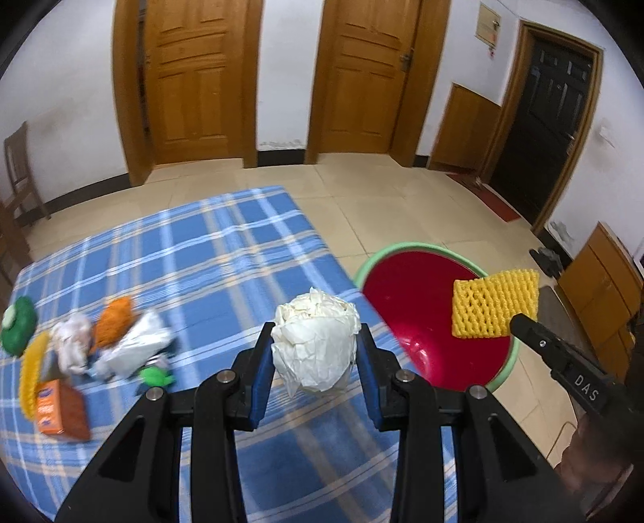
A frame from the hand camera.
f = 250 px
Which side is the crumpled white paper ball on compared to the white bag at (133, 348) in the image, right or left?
right

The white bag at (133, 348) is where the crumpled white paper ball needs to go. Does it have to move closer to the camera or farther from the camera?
farther

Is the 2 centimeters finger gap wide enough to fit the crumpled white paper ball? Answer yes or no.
No

